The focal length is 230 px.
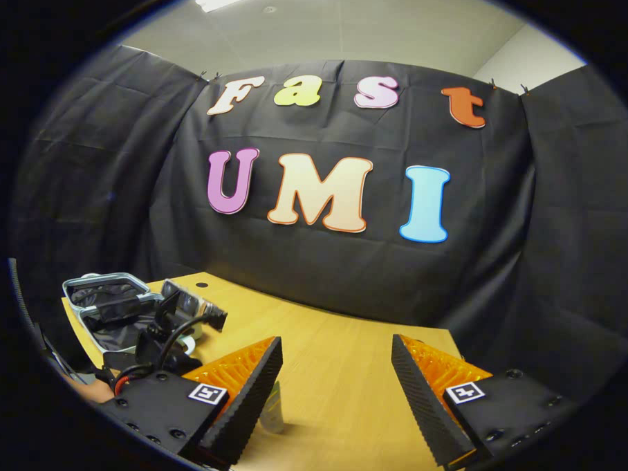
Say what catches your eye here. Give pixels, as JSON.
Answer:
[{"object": "open case", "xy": [104, 308]}]

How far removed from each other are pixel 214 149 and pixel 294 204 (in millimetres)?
573

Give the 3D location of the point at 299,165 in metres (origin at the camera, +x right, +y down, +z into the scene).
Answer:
(-0.063, -0.310, 0.828)

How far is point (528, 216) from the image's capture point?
0.556 meters

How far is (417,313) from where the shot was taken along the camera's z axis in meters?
0.707

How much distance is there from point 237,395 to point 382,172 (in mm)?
812

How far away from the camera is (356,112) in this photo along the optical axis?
78.9 centimetres

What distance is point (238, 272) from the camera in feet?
2.962

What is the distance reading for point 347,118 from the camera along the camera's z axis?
797 mm

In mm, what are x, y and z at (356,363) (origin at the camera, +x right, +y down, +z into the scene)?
(100, 378, 478)

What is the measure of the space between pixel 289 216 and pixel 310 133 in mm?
405

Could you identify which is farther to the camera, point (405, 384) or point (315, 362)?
point (315, 362)

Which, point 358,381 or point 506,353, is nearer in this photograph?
point 358,381

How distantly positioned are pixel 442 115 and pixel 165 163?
146.9 centimetres

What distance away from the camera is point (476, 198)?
0.642m

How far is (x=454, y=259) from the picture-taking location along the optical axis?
26.17 inches

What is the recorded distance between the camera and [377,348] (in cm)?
55.3

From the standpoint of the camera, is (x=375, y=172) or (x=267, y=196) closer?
(x=375, y=172)
